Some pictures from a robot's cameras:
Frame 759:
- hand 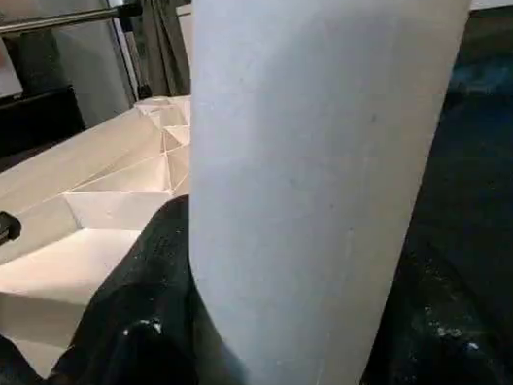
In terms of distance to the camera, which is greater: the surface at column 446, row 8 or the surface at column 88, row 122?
the surface at column 88, row 122

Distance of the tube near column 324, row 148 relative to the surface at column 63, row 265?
approximately 0.327 m

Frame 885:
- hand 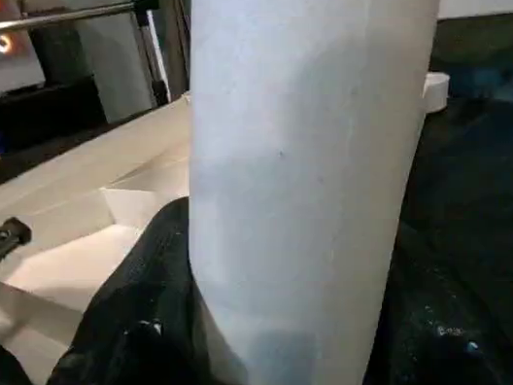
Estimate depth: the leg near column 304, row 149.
approximately 0.060 m

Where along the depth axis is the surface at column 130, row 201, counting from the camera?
approximately 0.339 m

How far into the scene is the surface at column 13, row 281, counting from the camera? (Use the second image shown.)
approximately 0.321 m

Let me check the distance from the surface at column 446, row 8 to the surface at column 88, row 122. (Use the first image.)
approximately 2.064 m

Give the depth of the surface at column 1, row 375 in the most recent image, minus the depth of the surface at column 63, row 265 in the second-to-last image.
-0.162 m

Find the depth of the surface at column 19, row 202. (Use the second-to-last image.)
approximately 0.360 m

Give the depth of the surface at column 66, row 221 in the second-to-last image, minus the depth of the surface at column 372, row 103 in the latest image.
0.314 m

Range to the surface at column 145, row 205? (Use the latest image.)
approximately 0.329 m

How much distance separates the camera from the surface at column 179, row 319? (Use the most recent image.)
approximately 0.067 m

